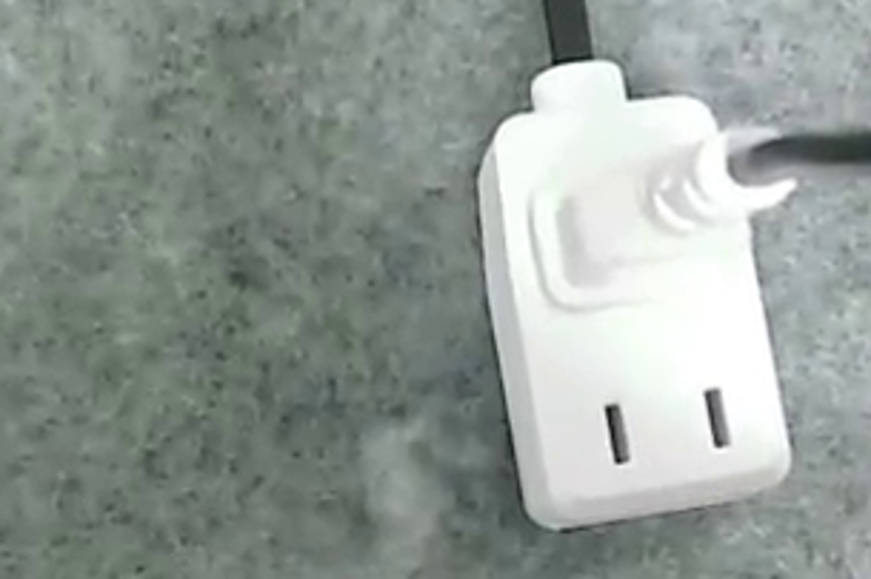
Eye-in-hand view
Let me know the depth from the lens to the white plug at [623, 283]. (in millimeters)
145 mm
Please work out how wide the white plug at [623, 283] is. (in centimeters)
3.1 cm
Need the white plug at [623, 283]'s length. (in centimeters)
4.9 cm
